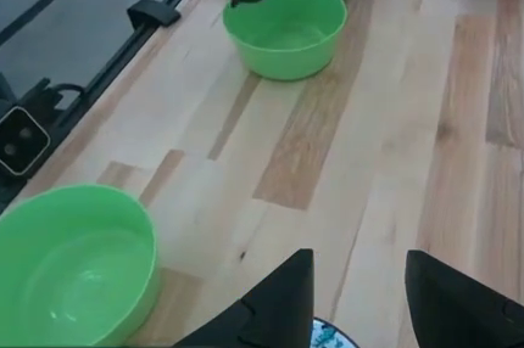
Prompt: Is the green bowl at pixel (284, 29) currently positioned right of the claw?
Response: No

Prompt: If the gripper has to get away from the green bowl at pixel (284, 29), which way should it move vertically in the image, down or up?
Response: Down

